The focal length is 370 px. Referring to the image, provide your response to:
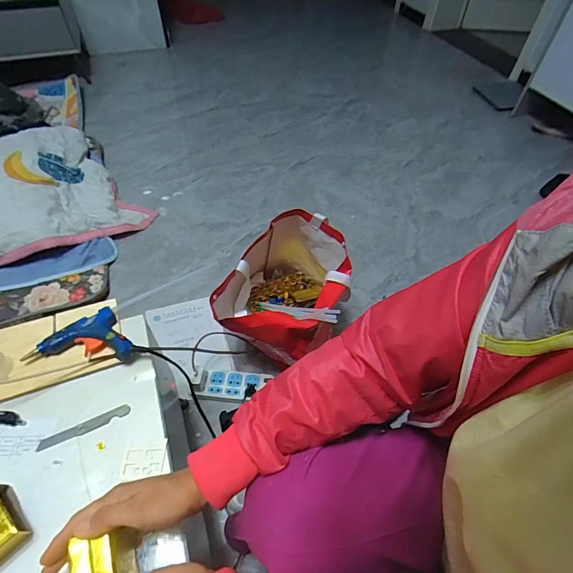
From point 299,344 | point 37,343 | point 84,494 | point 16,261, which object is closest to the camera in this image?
point 84,494

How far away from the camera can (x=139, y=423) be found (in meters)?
0.482

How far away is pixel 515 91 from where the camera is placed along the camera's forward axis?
5.781ft

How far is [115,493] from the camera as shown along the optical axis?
0.360m

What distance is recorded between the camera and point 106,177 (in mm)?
1199

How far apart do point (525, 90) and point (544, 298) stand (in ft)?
6.477

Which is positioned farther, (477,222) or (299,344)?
(477,222)

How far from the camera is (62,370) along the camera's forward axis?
512mm

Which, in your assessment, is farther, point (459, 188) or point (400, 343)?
point (459, 188)

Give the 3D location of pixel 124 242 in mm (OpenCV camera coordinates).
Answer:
(-496, -134, 1124)

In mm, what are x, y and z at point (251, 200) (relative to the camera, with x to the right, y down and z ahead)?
(-119, -297, 1262)

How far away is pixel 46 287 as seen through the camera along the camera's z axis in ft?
3.236

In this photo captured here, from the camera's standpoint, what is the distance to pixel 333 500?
34.3cm

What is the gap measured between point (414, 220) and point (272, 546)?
3.727ft

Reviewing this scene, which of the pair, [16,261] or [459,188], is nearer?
[16,261]

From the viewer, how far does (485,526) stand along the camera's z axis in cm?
24.8

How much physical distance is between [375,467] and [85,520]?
28.4 cm

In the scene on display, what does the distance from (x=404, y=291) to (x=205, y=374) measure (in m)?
0.640

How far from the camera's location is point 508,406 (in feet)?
0.815

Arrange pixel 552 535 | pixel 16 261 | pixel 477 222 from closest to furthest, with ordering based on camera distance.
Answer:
pixel 552 535
pixel 16 261
pixel 477 222

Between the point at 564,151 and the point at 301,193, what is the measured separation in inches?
45.47

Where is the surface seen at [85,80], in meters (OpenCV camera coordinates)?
(-0.915, -0.935, 1.667)

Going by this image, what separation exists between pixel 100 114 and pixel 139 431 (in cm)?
150.8
